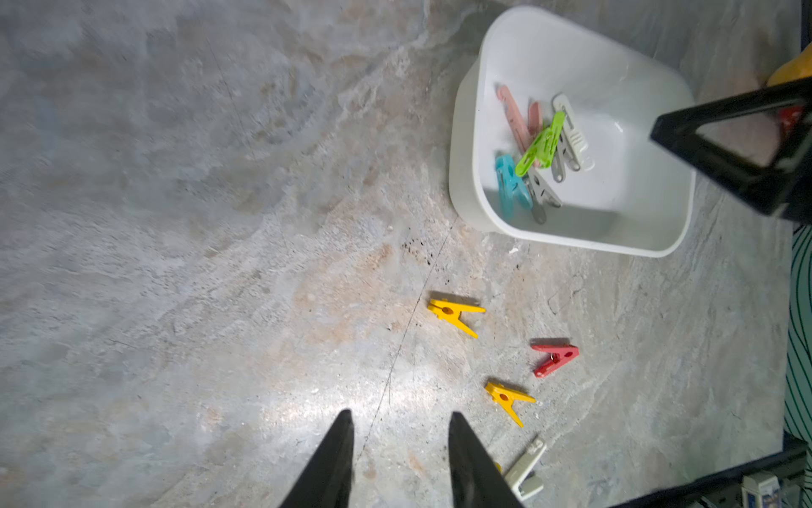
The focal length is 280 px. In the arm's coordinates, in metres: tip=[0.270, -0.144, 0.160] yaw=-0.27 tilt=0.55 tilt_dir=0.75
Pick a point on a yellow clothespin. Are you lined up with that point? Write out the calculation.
Yellow clothespin: pixel (446, 309)
Spot straight below the gripper: (345, 321)
Offset right in the picture: about 0.093 m
Offset up in the picture: about 0.006 m
Picture right, in the arm's axes = (cos(yaw), sin(yaw)) = (cos(-0.27), sin(-0.27)) = (0.964, -0.267)
Picture up, in the arm's axes = (-sin(yaw), cos(yaw)) = (0.267, 0.964)
Move = offset right * picture right + offset up * picture up = 0.093 * (0.964, -0.267) + 0.006 * (0.267, 0.964) = (0.091, -0.019) m
Goal = tip + move = (0.270, -0.144) + (0.091, -0.019) = (0.361, -0.163) m
Distance to move = sqrt(0.091^2 + (-0.019)^2) = 0.093 m
Lined up (within 0.02 m)? 0.093 >= 0.02, so no
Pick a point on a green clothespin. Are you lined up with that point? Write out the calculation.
Green clothespin: pixel (545, 143)
Spot straight below the gripper: (345, 321)
Offset right in the picture: about 0.189 m
Offset up in the picture: about 0.154 m
Picture right, in the arm's axes = (cos(yaw), sin(yaw)) = (cos(-0.27), sin(-0.27)) = (0.964, -0.267)
Picture up, in the arm's axes = (-sin(yaw), cos(yaw)) = (0.267, 0.964)
Move = offset right * picture right + offset up * picture up = 0.189 * (0.964, -0.267) + 0.154 * (0.267, 0.964) = (0.223, 0.098) m
Goal = tip + move = (0.270, -0.144) + (0.223, 0.098) = (0.493, -0.046) m
Distance to move = sqrt(0.223^2 + 0.098^2) = 0.244 m
Lined up (within 0.02 m)? 0.244 >= 0.02, so no
